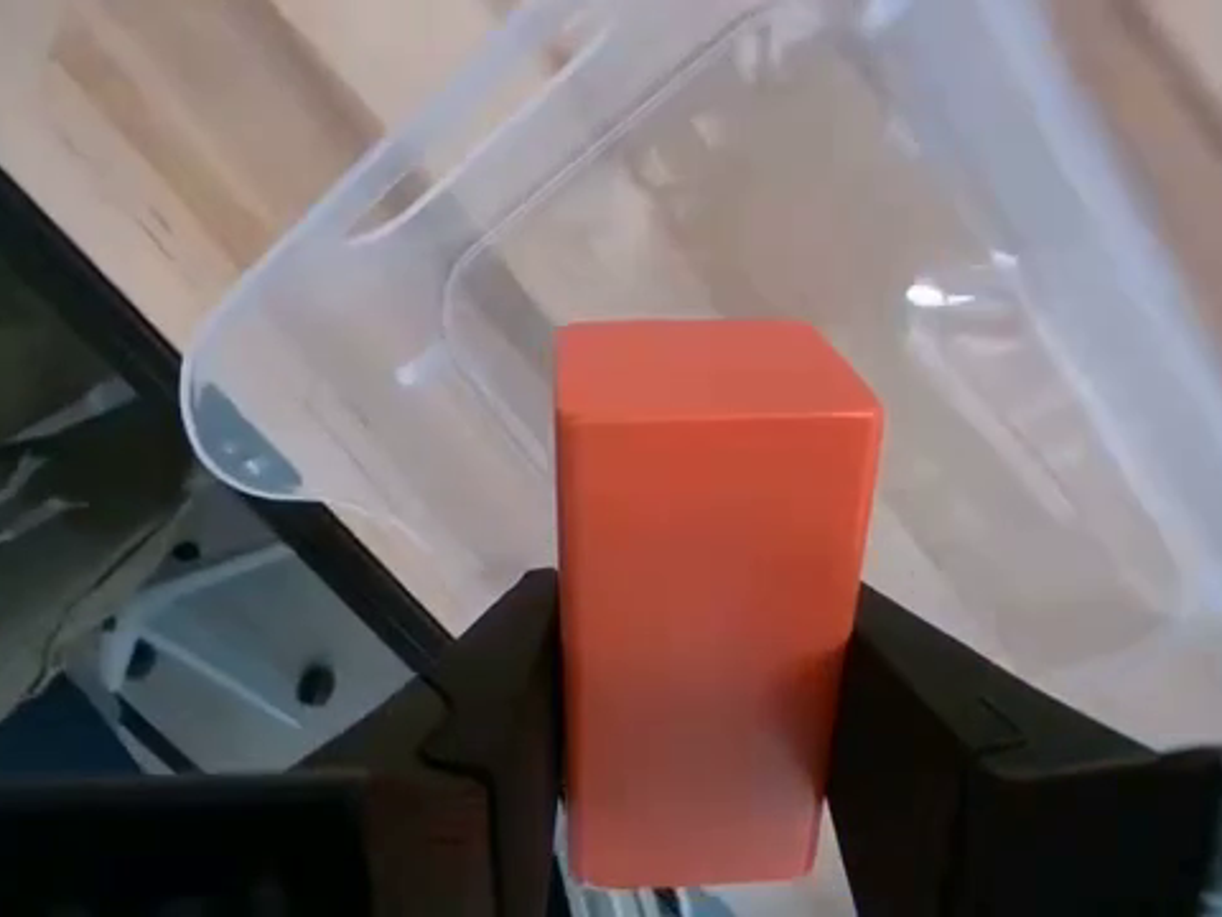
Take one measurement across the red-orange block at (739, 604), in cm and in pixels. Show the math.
True span ≈ 3.0 cm
Opposite edges: (558, 608), (856, 602)
Apparent span = √((856 − 558)² + (608 − 602)²) = 298 px
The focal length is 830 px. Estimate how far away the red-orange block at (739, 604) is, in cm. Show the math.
Distance = focal length × true span / apparent span = 830 × 3.0 / 298 = 8.4 cm
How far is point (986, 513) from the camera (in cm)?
19.8
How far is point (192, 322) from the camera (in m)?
0.23
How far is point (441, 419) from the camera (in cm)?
22.4
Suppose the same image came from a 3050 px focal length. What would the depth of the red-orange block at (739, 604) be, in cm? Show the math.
Distance = focal length × true span / apparent span = 3050 × 3.0 / 298 = 30.7 cm
